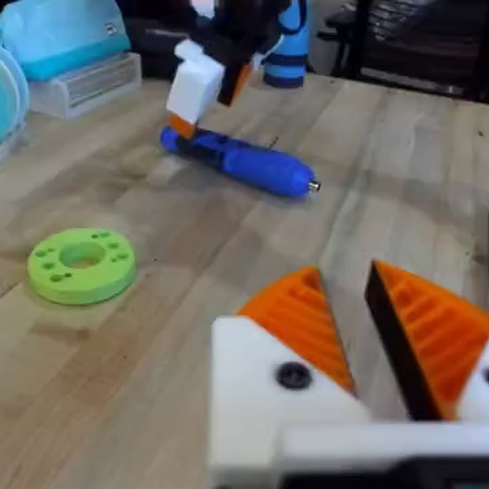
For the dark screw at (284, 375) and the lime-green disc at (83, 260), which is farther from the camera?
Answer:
The more distant is the lime-green disc.
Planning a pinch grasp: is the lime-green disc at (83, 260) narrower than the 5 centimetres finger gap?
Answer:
no
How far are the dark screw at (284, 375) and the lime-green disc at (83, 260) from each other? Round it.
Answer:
Just about 36 centimetres.
